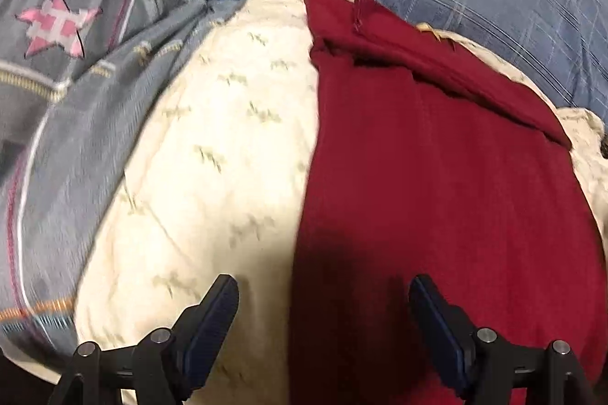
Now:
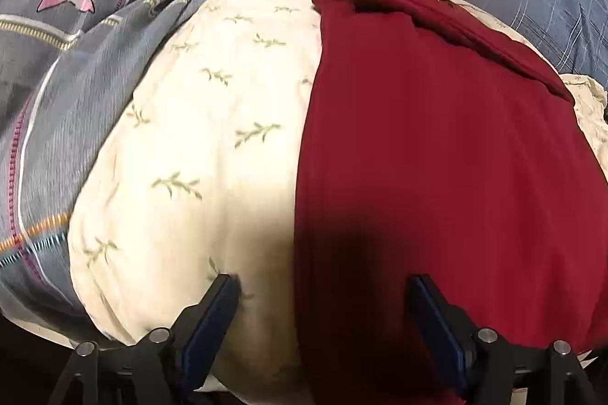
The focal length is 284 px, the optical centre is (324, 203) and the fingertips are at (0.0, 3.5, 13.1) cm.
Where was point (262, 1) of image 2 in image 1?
[258, 53]
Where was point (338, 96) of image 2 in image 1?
[334, 182]
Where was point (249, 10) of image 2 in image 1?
[244, 64]
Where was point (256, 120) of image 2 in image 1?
[250, 213]
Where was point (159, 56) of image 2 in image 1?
[150, 120]
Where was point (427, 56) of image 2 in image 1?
[426, 117]
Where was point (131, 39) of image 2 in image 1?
[122, 97]
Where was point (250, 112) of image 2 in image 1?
[245, 203]
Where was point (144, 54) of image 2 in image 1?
[135, 120]
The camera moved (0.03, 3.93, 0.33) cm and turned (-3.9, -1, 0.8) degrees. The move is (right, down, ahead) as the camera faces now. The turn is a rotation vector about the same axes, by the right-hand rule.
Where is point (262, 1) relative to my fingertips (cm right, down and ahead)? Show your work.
Same point in image 1: (258, 53)
Lens distortion: too large to triangulate
Estimated depth ≈ 20.7 cm
Right of the camera ≈ -5.6 cm
Down from the camera ≈ -18.5 cm
Offset = (right, down, depth) - fingertips = (-5.6, -18.5, 20.7) - (0.0, 3.5, 13.1) = (-5.6, -22.0, 7.6) cm
Between the fingers? no
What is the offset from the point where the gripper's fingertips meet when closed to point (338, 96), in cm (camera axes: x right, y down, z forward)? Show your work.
Same point in image 1: (334, 182)
Lens distortion: too large to triangulate
Estimated depth ≈ 15.0 cm
Right of the camera ≈ 0.8 cm
Down from the camera ≈ -6.0 cm
Offset = (right, down, depth) - fingertips = (0.8, -6.0, 15.0) - (0.0, 3.5, 13.1) = (0.8, -9.5, 1.9) cm
Between the fingers? no
